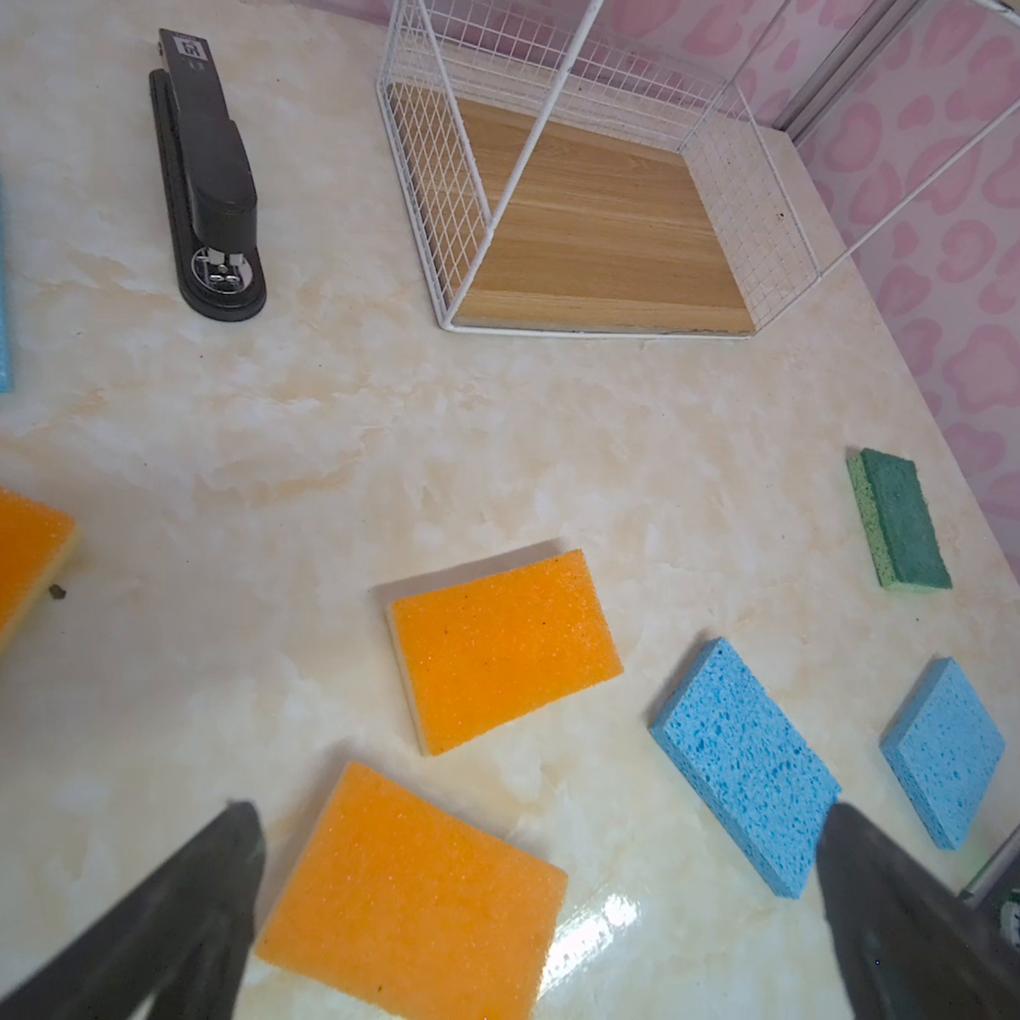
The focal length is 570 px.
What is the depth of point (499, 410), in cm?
36.7
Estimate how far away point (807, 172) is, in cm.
75.7
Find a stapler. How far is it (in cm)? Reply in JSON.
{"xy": [202, 161], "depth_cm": 26.5}
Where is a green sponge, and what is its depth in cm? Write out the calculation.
Position in the image: (910, 568)
Opposite edges: (874, 451), (917, 589)
Size in pixels = √((917 - 874)² + (589 - 451)²) = 145 px
Real size ≈ 11.7 cm
Distance = focal length × real size / size in pixels = 570 × 11.7 / 145 = 46.0 cm
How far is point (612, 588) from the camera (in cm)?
35.8
